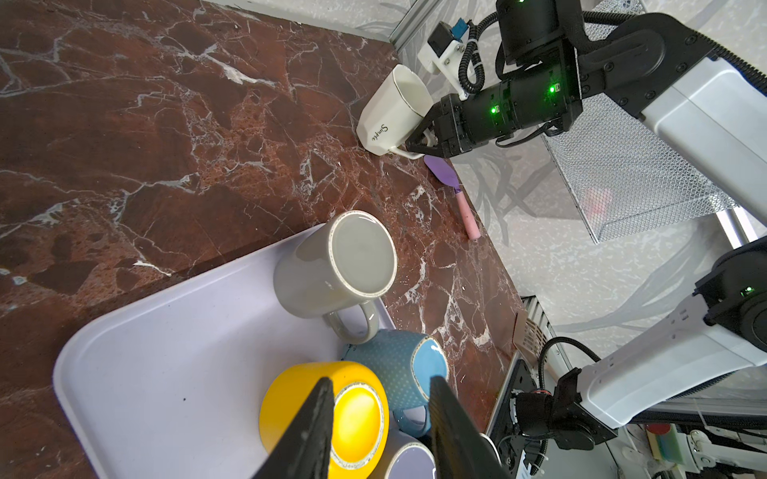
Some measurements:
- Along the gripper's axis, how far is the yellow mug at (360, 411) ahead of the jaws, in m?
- around 0.067 m
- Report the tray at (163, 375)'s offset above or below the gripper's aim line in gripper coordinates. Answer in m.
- down 0.099 m
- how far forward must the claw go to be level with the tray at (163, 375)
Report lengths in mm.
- around 86 mm
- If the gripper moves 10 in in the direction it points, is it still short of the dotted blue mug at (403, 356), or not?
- no
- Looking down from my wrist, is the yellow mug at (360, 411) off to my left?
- yes
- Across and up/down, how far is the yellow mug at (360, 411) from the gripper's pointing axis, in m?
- left 0.015 m and down 0.114 m
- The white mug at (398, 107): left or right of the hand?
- right
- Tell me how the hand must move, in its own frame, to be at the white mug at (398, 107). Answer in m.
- right 0.027 m, up 0.073 m and forward 0.348 m
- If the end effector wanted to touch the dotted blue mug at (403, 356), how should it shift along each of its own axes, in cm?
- right 2.2 cm, down 11.8 cm and forward 11.8 cm
